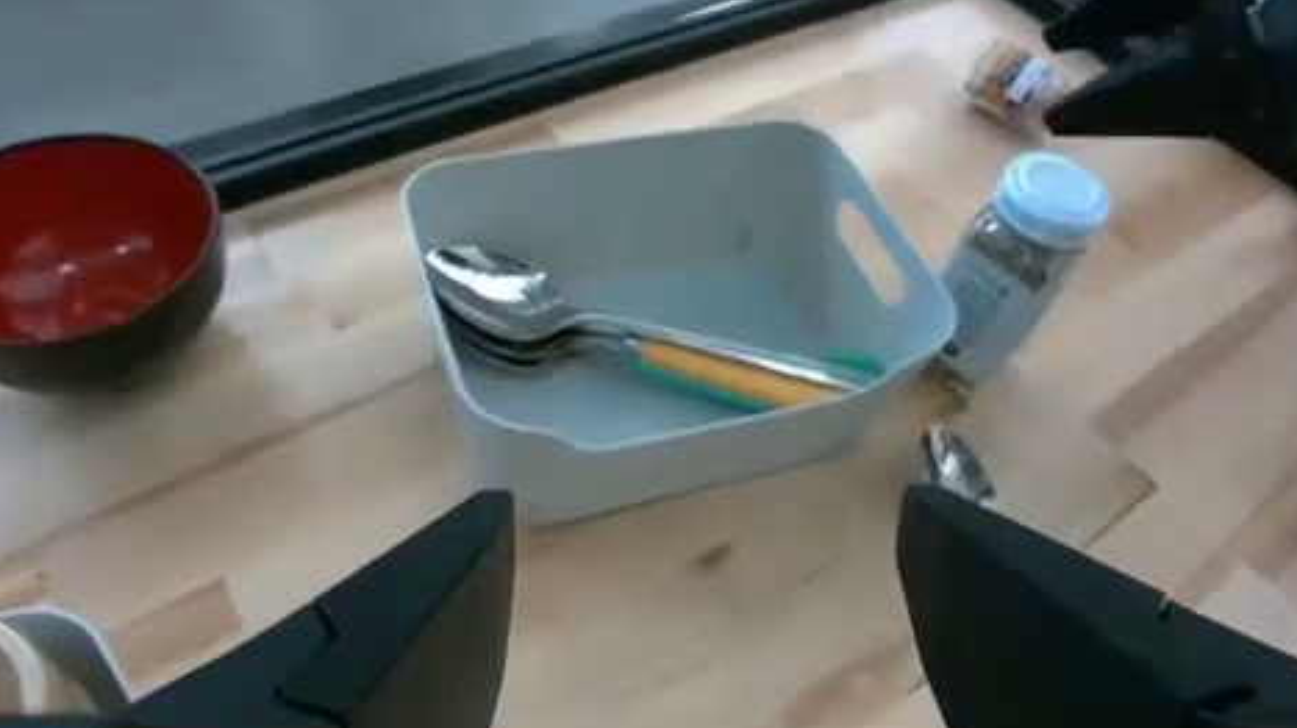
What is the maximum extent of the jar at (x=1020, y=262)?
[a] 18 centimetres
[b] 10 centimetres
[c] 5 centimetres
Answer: [b]
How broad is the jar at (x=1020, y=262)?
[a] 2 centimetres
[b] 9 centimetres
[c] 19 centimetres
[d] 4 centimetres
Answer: [d]
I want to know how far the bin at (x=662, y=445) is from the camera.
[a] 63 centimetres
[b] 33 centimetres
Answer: [b]
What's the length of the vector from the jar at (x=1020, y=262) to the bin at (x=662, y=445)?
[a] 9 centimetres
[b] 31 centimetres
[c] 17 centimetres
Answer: [c]
